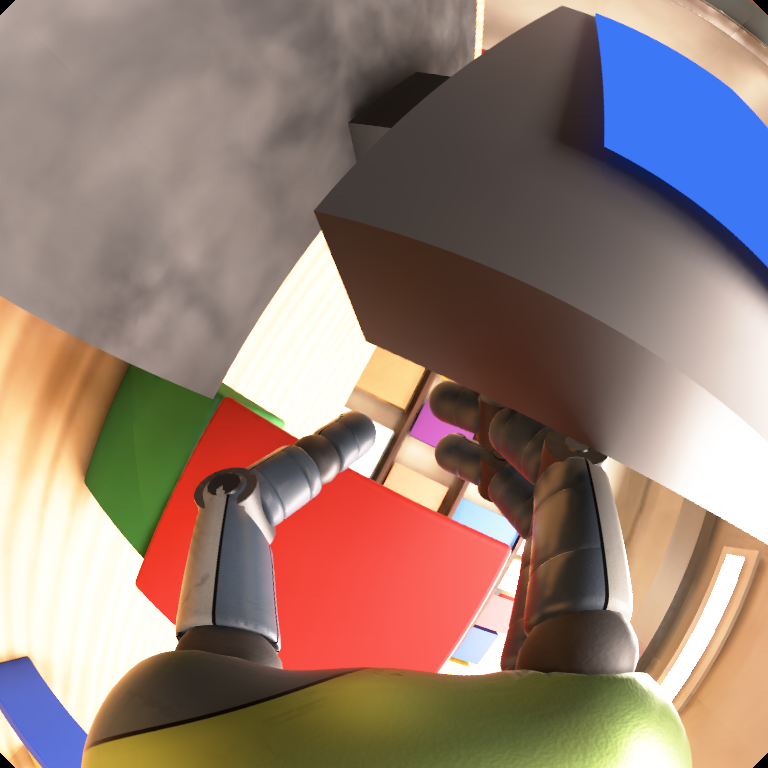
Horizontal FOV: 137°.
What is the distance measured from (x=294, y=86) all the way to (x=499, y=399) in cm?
15.6

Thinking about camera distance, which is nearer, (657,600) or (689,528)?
(657,600)

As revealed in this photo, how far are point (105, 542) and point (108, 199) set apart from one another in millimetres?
390

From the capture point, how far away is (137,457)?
203 millimetres

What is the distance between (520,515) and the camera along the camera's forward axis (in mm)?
85

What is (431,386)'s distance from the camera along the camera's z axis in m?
2.217

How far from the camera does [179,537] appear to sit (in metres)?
0.175

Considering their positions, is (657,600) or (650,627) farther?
(657,600)

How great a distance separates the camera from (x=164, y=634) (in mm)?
398

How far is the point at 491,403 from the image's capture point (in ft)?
0.312

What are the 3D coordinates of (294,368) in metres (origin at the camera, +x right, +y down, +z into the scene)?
(-0.156, -0.027, 0.545)

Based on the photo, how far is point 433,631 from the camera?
0.492ft

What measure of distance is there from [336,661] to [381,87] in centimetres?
36.5

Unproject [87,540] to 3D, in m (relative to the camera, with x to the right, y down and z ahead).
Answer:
(-0.329, 0.174, 0.216)

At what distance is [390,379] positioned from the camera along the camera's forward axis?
2.135m

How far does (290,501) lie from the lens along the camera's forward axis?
88 mm

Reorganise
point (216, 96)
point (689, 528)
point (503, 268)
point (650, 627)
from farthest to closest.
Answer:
point (689, 528), point (650, 627), point (216, 96), point (503, 268)

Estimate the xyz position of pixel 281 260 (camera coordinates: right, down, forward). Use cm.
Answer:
(-5.7, -6.8, 16.2)

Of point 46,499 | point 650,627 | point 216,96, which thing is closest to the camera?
point 216,96

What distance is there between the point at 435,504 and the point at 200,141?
6.744 feet

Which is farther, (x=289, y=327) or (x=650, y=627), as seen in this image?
(x=650, y=627)

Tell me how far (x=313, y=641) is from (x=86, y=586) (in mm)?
340

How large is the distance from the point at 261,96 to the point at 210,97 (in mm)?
26
